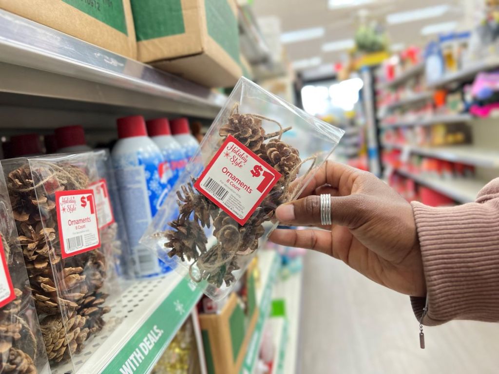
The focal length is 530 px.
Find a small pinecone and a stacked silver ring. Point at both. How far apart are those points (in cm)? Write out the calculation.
Small pinecone: at (63, 338), depth: about 36.3 cm
Stacked silver ring: at (325, 209), depth: about 40.7 cm
Offset across the image: about 20.5 cm
Depth offset = 40.7 - 36.3 = 4.4 cm
Total distance = sqrt(offset across the image^2 + depth offset^2) = sqrt(20.5^2 + 4.4^2) = 21.0 cm
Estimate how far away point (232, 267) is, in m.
0.43
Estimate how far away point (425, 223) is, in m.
0.42
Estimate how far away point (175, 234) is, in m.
0.44
